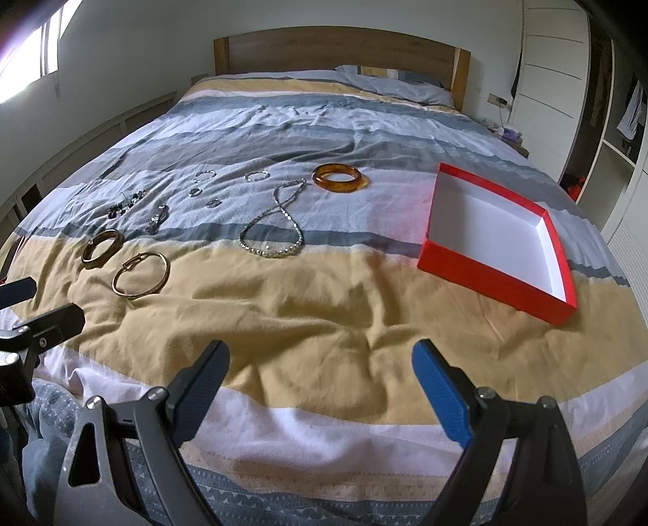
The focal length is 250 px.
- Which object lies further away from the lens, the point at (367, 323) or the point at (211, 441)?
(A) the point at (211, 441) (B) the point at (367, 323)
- B
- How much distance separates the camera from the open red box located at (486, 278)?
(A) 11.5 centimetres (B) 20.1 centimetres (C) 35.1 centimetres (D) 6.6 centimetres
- B
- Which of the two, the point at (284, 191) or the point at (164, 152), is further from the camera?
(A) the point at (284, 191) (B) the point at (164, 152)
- B
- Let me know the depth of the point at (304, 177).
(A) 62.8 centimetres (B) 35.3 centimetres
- B
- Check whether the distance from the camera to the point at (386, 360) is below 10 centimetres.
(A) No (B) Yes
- A
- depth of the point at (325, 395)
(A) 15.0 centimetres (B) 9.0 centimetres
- A
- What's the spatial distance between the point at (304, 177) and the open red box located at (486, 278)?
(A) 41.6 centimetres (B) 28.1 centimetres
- B
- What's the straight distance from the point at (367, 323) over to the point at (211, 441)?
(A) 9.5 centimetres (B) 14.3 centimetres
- B
